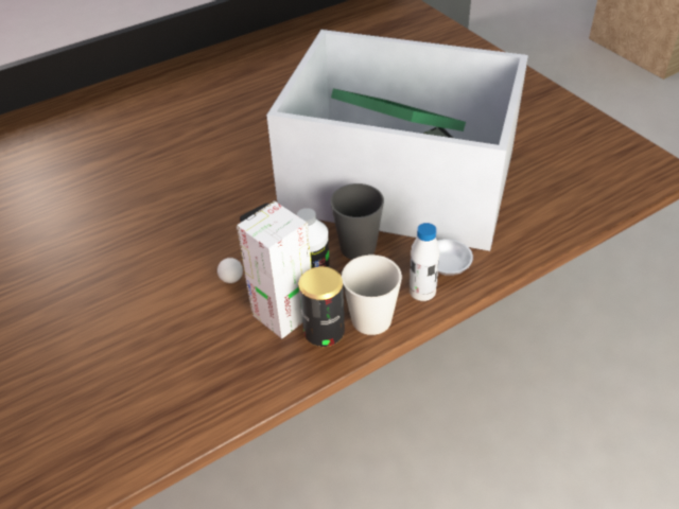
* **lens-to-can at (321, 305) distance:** 1090mm.
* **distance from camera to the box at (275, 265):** 1066mm.
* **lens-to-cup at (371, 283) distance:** 1193mm.
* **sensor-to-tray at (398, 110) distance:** 1249mm.
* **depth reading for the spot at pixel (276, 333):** 1184mm.
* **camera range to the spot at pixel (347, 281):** 1156mm.
